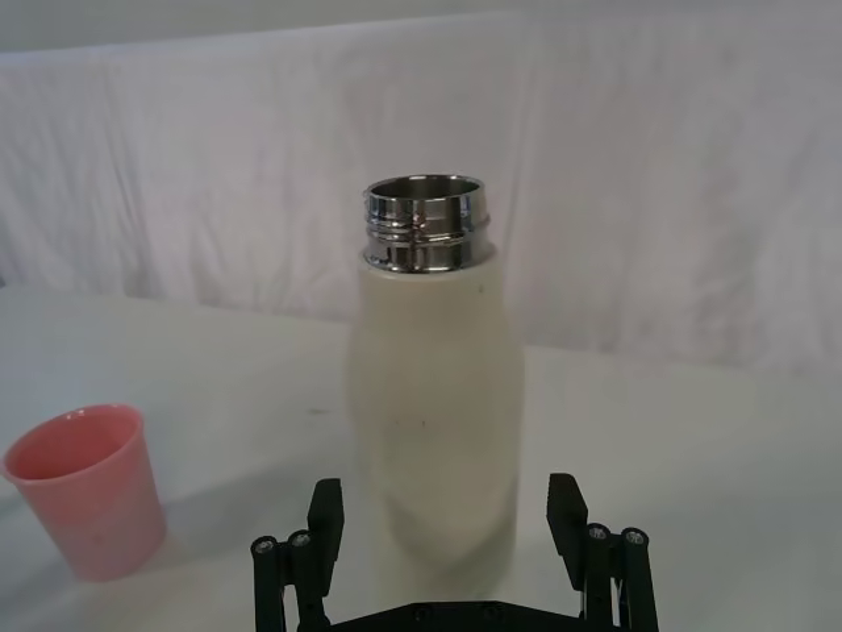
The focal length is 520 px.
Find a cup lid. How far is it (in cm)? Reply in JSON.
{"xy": [87, 489], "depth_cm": 26.5}
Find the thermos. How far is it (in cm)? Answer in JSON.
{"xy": [433, 410], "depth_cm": 16.3}
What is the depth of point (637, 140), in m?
0.48
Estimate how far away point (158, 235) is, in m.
0.72
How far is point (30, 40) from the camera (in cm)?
94.4
